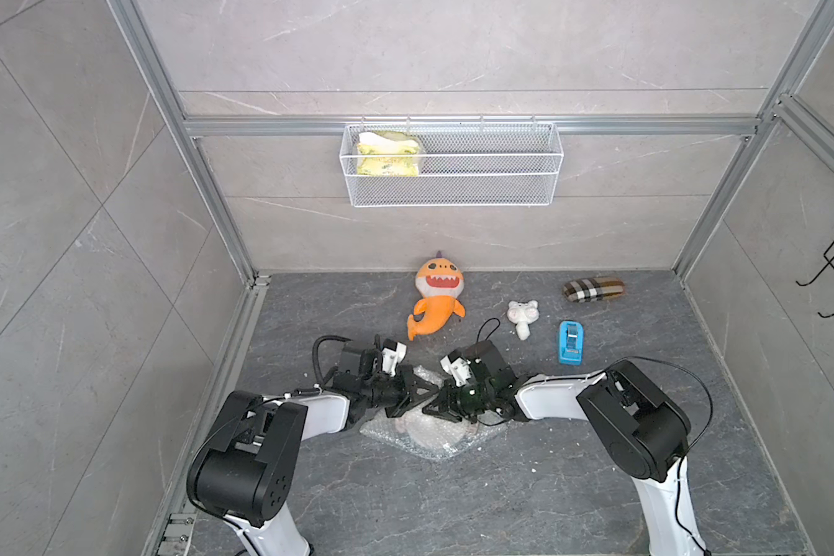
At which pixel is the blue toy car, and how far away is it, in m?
(572, 340), 1.045 m
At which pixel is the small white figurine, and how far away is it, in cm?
(523, 315), 109.3 cm
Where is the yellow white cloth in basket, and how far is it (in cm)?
(382, 153), 88.8 cm
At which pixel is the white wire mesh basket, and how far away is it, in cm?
(384, 166), 88.2 cm
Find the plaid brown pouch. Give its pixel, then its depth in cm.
(592, 289), 114.4 cm
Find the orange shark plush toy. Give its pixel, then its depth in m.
(439, 279), 1.100 m
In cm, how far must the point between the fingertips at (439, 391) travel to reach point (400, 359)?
10.2
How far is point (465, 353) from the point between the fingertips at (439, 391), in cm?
11.7
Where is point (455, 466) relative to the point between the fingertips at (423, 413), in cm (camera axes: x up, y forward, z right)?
-9.3, -5.6, 6.6
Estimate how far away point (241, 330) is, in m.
1.144
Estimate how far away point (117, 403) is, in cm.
79.0
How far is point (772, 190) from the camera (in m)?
0.938
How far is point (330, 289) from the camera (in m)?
1.192
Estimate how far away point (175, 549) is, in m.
0.814
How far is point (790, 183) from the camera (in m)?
0.894
